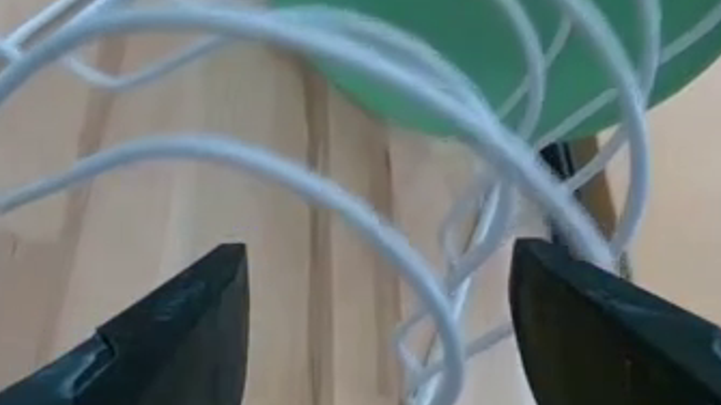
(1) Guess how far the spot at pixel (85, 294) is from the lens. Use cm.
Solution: 26.6 centimeters
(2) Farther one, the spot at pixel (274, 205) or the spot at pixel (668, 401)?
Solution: the spot at pixel (274, 205)
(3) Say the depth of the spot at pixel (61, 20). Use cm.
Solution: 30.6 centimeters
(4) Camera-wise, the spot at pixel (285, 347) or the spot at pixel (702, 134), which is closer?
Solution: the spot at pixel (285, 347)
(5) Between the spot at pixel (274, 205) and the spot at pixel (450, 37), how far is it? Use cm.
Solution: 12.3 centimeters
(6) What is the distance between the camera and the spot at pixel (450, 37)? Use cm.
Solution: 35.5 centimeters
